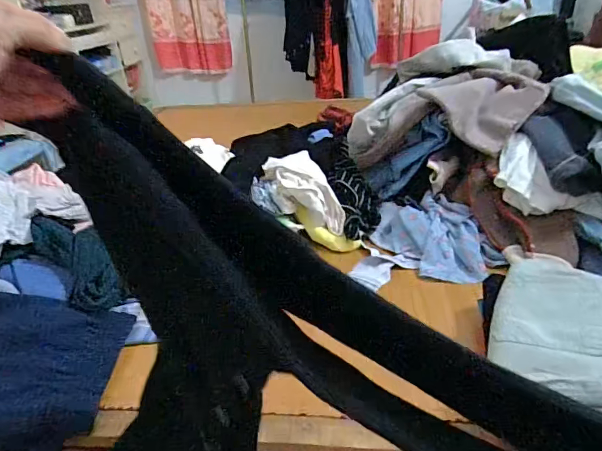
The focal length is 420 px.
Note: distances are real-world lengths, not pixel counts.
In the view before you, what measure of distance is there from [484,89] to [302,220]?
0.47m

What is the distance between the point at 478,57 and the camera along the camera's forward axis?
0.94 m

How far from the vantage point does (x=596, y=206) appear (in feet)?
2.79

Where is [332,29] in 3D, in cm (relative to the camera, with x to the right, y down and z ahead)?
(20.5, -127.3, 270.6)

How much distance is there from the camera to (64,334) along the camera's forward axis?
0.65 meters

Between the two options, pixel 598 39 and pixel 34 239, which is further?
pixel 598 39

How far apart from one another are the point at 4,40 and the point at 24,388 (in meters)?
0.52

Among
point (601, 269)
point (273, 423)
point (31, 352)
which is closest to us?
point (273, 423)

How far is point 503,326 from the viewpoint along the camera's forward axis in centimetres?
54.1

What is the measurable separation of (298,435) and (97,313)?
1.297 ft

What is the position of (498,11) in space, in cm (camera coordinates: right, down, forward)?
(110.1, -119.6, 231.9)

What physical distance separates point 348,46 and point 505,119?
208.7cm

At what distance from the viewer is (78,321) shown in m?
0.67

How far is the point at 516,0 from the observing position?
226.8 cm

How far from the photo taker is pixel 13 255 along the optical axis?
2.399 ft

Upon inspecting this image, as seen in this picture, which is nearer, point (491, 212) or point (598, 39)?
point (491, 212)

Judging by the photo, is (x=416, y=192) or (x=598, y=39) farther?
(x=598, y=39)

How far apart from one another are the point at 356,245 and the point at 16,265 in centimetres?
64.1

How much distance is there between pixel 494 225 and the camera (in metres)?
0.82

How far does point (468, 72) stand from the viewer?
37.07 inches

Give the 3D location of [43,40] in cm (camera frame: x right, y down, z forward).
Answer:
(-16.8, -12.1, 27.2)

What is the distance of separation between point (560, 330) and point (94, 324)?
676mm

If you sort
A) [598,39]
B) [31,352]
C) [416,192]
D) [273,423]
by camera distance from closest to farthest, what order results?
[273,423] → [31,352] → [416,192] → [598,39]
